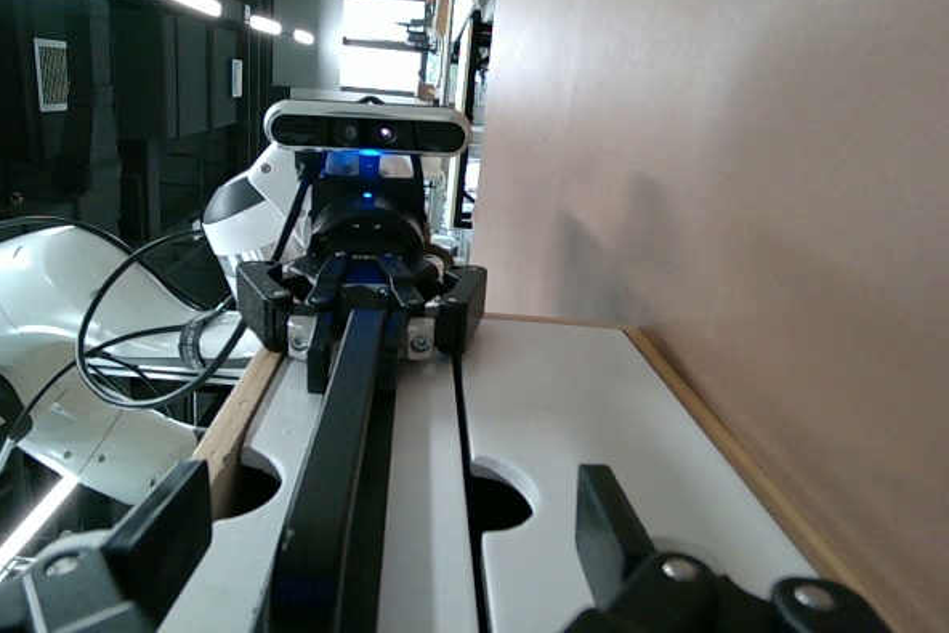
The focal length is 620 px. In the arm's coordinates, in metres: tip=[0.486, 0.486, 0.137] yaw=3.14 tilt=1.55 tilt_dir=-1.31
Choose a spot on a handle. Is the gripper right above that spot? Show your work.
Handle: pixel (345, 459)
Where the gripper would land: (894, 504)
Gap right in the image ≈ 0.007 m (as if seen from straight overhead; perspective puts the point's pixel left of the landing spot)
Gap up in the image ≈ -0.002 m
Image right, in the arm's axes = (cos(yaw), sin(yaw)) = (cos(3.14), sin(3.14)) = (-1.000, 0.002)
Image up, in the arm's axes = (-sin(yaw), cos(yaw)) = (-0.002, -1.000)
Move = gap right × image right + gap up × image up = 0.007 × (-1.000, 0.002) + (-0.002) × (-0.002, -1.000) = (-0.007, 0.002) m
Target = tip + move = (0.486, 0.486) + (-0.007, 0.002) = (0.479, 0.488) m
Length of the move = √((-0.007)² + 0.002²) = 0.007 m
Lined up (within 0.02 m)? 0.007 < 0.02, so yes
